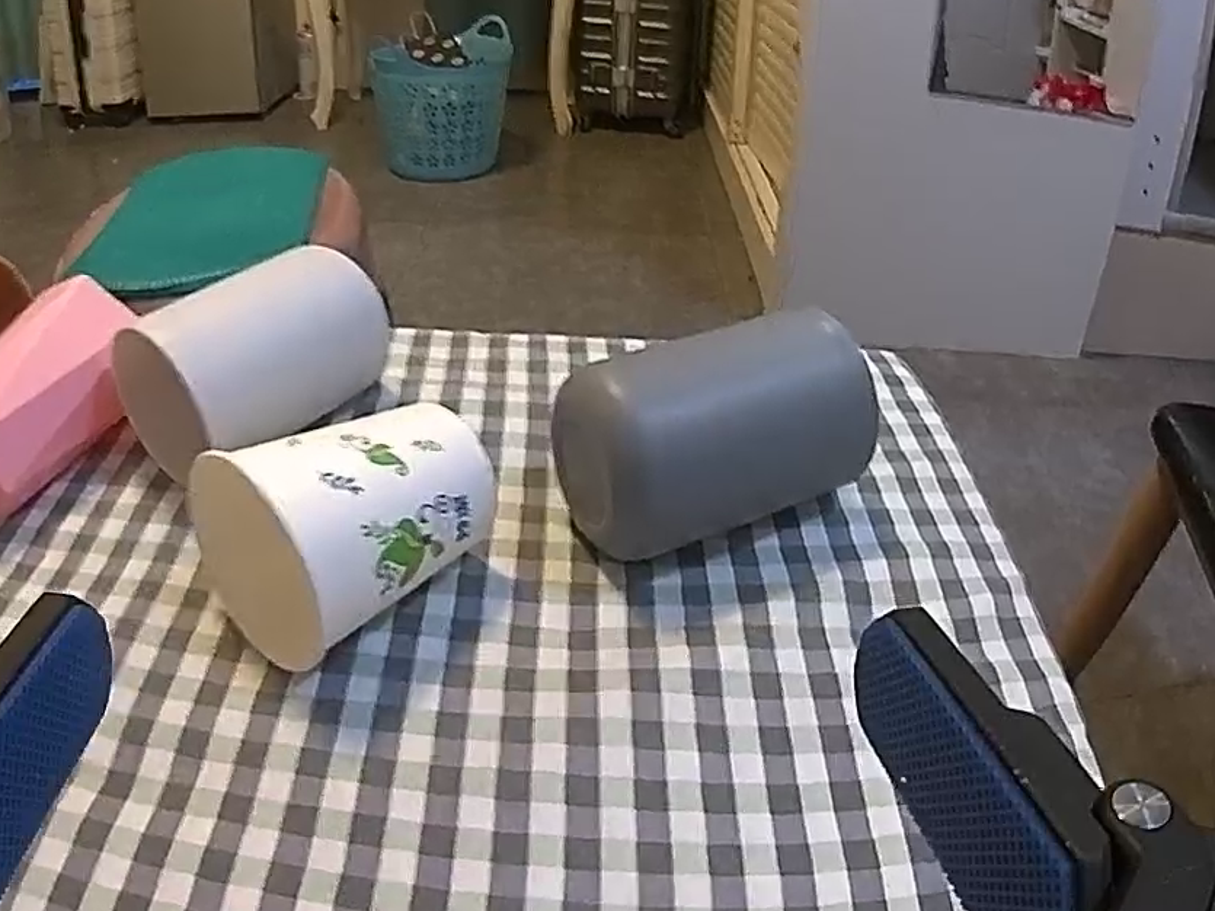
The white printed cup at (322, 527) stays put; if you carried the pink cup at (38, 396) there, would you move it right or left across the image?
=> right
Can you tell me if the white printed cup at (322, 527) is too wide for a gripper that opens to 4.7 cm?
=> yes
